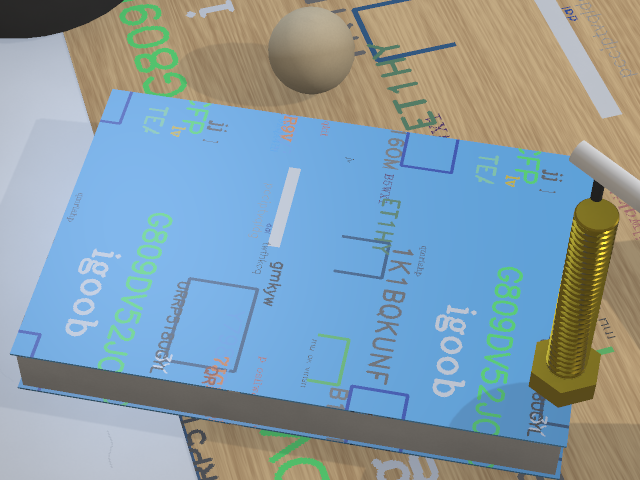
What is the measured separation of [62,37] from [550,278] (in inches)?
11.58

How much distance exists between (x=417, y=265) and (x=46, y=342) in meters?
0.163

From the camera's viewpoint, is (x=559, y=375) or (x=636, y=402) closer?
(x=559, y=375)

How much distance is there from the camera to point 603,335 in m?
0.733

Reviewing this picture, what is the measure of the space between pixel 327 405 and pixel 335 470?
3.0 cm

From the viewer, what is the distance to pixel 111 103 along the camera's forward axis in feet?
2.581

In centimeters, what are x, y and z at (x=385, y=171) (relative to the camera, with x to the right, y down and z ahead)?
(3.0, -3.1, 76.0)

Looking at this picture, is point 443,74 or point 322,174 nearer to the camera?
point 322,174

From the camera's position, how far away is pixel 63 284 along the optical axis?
0.717 meters

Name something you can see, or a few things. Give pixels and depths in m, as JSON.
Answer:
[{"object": "ball", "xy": [311, 50], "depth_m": 0.795}]

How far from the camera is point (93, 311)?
708 mm

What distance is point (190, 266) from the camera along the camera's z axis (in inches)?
28.49

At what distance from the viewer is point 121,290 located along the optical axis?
2.346 feet

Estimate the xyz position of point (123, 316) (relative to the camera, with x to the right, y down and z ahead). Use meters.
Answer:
(-0.084, 0.033, 0.706)

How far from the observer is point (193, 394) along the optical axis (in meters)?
0.693

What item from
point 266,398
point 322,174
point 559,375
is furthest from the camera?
point 322,174

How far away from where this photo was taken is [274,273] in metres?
0.722

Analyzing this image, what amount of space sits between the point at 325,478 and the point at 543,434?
9.2 cm
